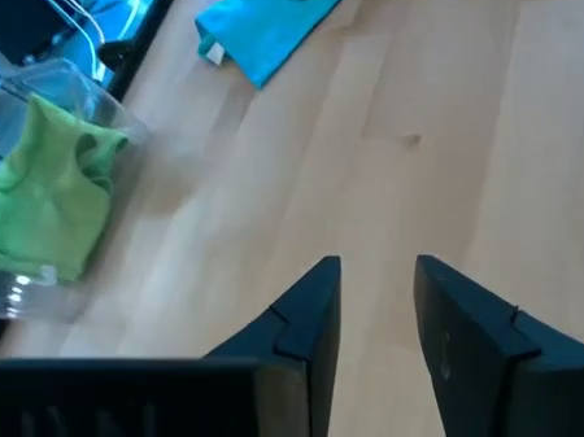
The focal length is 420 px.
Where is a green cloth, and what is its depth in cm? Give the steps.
Pixel: (38, 217)
Edges: (12, 271), (83, 121)
Apparent size = √((83 - 12)² + (271 - 121)²) = 166 px
Actual size ≈ 15.9 cm
Depth = focal length · actual size / apparent size = 420 · 15.9 / 166 = 40.2 cm
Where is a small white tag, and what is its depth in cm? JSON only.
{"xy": [217, 49], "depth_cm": 45.4}
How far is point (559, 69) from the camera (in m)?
0.239
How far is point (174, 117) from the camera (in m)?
0.479
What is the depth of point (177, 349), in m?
0.320
